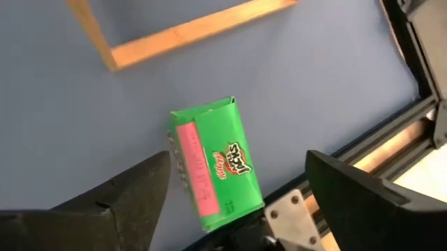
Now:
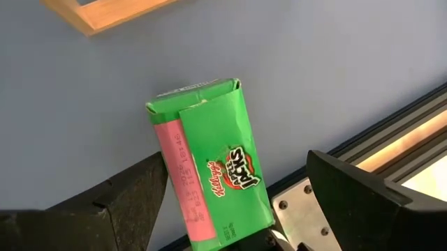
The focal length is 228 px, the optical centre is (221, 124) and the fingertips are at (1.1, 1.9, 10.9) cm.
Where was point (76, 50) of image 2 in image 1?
[104, 81]
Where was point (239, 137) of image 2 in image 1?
[235, 136]
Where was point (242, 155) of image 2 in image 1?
[237, 148]
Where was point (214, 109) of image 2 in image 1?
[218, 115]
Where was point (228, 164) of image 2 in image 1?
[228, 155]
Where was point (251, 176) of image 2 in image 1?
[245, 165]
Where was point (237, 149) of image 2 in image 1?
[234, 144]
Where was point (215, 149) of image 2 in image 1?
[219, 143]
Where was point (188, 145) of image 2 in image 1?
[200, 140]
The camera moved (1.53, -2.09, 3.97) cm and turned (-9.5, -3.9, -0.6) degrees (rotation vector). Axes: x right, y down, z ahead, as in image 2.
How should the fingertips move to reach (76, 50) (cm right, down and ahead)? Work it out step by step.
In image 1: (104, 81)
Lens distortion: small
Without the rotation = (104, 81) rotated by (9.5, 3.9, 0.6) degrees = (119, 41)
Shift in x = 119 − 76 = 43 px
Pixels from centre = 119 − 221 = -102 px
Depth = (focal length × move right − pixels from centre × move ahead) ÷ shift = (228 × 1.53 − (-102) × 3.97) ÷ 43 = (348.84 − (-404.94)) ÷ 43 = 753.78 ÷ 43 = 17.5 cm
Right of the camera ≈ -11.3 cm
Down from the camera ≈ -5.7 cm
Offset = (right, down, depth) − fingertips = (-11.3, -5.7, 17.5) − (1.1, 1.9, 10.9) = (-12.4, -7.6, 6.6) cm
Would closing now pinch that exact spot? no
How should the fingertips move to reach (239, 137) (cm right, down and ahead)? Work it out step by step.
In image 1: (235, 136)
Lens distortion: small
Without the rotation = (235, 136) rotated by (9.5, 3.9, 0.6) degrees = (251, 98)
Shift in y = 98 − 137 = -39 px
Pixels from centre = 98 − 124 = -26 px
Depth = (focal length × move down − pixels from centre × move ahead) ÷ shift = (228 × (-2.09) − (-26) × 3.97) ÷ (-39) = (-476.52 − (-103.22)) ÷ (-39) = -373.3 ÷ (-39) = 9.6 cm
Right of the camera = (x − centre x) × depth ÷ focal length = (239 − 221) × 9.6 ÷ 228 = 0.8 cm
Down from the camera = (y − centre y) × depth ÷ focal length = (137 − 124) × 9.6 ÷ 228 = 0.5 cm
Offset = (right, down, depth) − fingertips = (0.8, 0.5, 9.6) − (1.1, 1.9, 10.9) = (-0.3, -1.4, -1.3) cm
Would closing now pinch that exact spot? maybe
